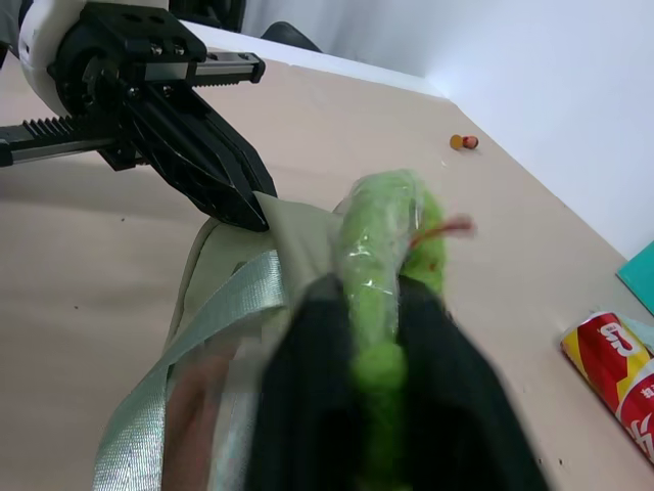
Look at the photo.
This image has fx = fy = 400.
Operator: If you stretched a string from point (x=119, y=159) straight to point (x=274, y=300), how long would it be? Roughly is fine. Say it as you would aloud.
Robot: eleven centimetres
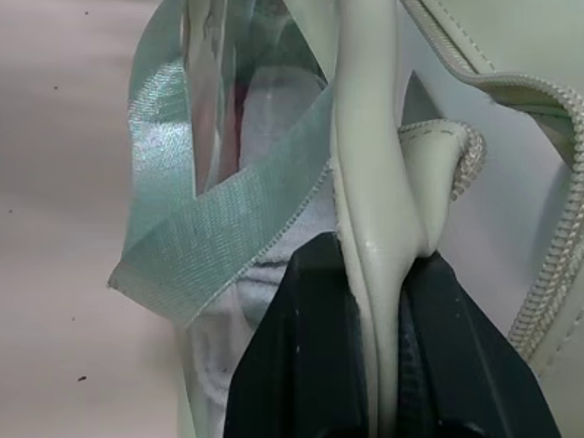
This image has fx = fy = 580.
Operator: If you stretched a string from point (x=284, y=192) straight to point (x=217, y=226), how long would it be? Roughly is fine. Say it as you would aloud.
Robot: two centimetres
